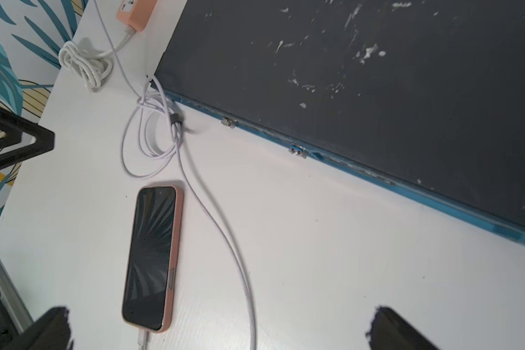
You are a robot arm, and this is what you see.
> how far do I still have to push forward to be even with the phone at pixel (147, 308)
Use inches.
The phone at pixel (147, 308) lies ahead of the gripper tips, along the gripper axis, by 6.8 inches.
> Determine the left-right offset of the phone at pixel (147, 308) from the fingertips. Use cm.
For the fingers to line up with the phone at pixel (147, 308), the hand should shift 8.1 centimeters left.
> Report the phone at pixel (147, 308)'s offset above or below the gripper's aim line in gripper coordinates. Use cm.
The up/down offset of the phone at pixel (147, 308) from the tool axis, in the end effector's frame, is 21.8 centimeters down.
